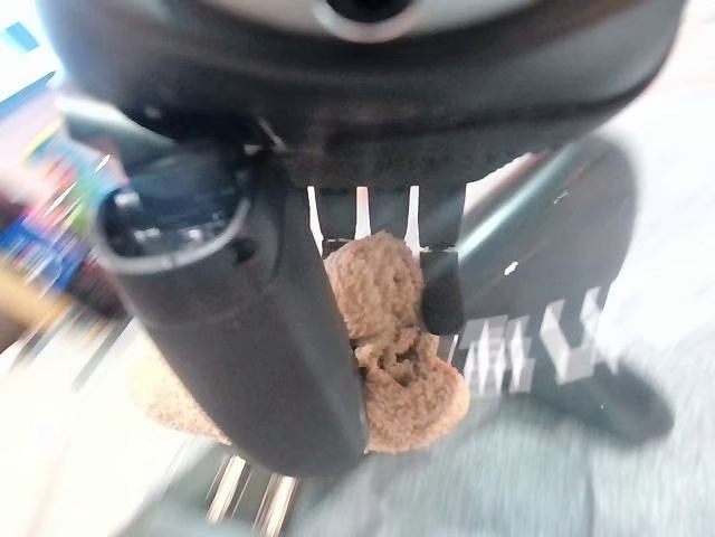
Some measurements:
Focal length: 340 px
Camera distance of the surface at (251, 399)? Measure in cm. That's 7.0 centimeters.
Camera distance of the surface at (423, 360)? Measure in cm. Around 9.6 centimeters.
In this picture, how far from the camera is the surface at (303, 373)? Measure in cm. I'd say 6.8 centimeters.
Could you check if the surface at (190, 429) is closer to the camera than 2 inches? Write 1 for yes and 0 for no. 0
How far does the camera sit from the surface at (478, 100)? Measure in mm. It's 48 millimeters away.
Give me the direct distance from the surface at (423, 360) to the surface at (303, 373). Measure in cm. Roughly 4.1 centimeters.
